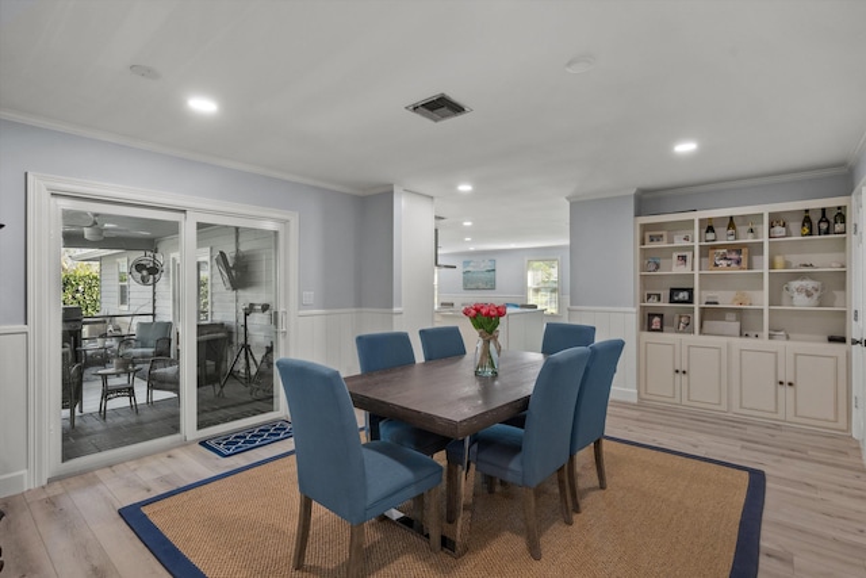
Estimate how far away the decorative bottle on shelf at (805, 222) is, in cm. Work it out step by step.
Edges: (806, 209), (806, 236)
Physical size ≈ 25.2 cm
Apparent size = 236 - 209 = 27 px
Focal length ≈ 450 px
Depth = focal length * physical size / apparent size = 450 * 25.2 / 27 = 420.0 cm
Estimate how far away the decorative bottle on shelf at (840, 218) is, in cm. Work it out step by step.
Edges: (839, 206), (839, 234)
Physical size ≈ 24.7 cm
Apparent size = 234 - 206 = 28 px
Depth = focal length * physical size / apparent size = 450 * 24.7 / 28 = 397.0 cm
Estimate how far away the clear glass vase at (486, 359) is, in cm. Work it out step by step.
Edges: (486, 339), (486, 376)
Physical size ≈ 23.6 cm
Apparent size = 376 - 339 = 37 px
Depth = focal length * physical size / apparent size = 450 * 23.6 / 37 = 287.0 cm
